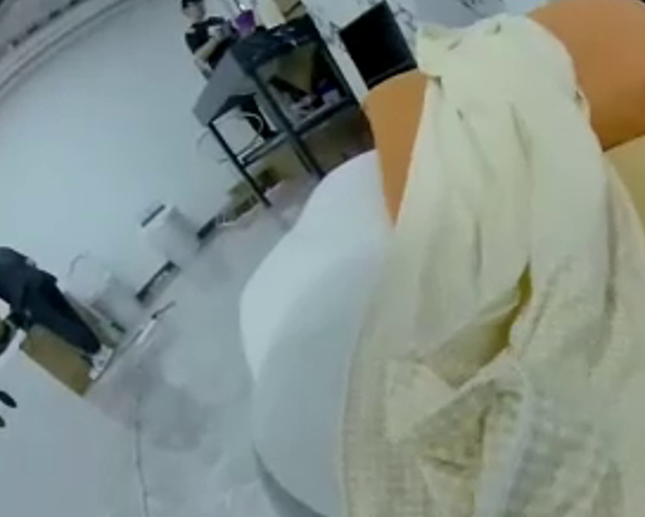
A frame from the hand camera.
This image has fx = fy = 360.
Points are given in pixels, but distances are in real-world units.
As the crow flies, the point at (x=430, y=169) to the point at (x=430, y=131) is 0.07m.
The point at (x=430, y=169) is at a depth of 0.40m.
In this photo, of the point at (x=190, y=392) and the point at (x=171, y=281), the one closer to the camera is the point at (x=190, y=392).
The depth of the point at (x=254, y=259) is 1.90m.
